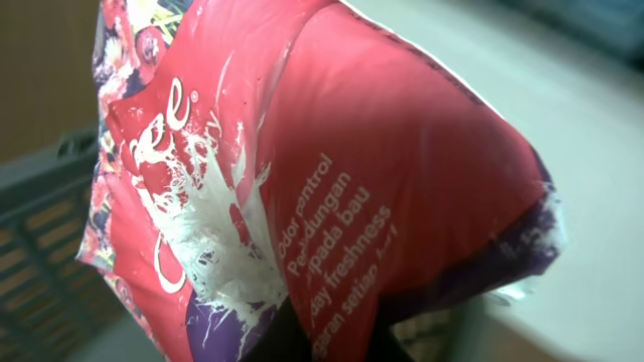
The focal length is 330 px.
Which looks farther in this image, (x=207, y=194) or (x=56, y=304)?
(x=56, y=304)

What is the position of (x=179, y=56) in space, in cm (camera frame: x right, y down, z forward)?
(-4.9, -4.2, 10.9)

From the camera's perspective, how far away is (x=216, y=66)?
0.098 metres

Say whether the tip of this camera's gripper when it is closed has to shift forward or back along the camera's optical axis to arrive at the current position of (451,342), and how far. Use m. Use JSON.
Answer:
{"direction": "forward", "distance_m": 0.128}

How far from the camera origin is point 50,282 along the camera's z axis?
0.843 feet

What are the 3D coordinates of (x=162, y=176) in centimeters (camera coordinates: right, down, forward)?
(-6.0, -0.2, 12.0)

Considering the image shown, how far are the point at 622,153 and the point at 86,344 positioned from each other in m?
0.623

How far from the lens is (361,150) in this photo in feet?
0.224

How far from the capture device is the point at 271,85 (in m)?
0.082

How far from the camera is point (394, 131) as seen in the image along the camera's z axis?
0.067 meters

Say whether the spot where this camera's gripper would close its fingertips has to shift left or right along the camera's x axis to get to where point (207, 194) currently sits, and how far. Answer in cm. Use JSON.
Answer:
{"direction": "left", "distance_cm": 3.8}

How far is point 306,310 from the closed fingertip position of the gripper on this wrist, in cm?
2.8

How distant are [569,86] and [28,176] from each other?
22.87 inches

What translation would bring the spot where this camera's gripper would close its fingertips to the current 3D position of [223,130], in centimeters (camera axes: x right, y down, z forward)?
(-2.9, -4.9, 0.3)

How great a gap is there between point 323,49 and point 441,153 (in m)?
0.036

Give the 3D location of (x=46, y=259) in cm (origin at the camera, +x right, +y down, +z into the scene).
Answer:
(-20.8, 5.9, 24.2)

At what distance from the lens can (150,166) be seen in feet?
0.407

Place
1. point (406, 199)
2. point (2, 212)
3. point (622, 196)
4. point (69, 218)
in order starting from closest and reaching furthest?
point (406, 199) < point (2, 212) < point (69, 218) < point (622, 196)

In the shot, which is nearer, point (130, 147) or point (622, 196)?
point (130, 147)

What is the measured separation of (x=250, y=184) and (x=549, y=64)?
52.9cm

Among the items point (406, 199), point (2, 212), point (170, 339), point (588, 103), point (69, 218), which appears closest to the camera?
point (406, 199)

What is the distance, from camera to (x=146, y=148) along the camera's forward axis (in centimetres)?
12.5

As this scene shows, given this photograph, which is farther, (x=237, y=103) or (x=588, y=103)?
(x=588, y=103)

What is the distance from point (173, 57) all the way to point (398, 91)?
3.25 inches

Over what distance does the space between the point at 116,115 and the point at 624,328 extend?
64.7cm

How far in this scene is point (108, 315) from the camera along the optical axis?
34.2cm

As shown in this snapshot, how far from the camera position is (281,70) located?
0.081 metres
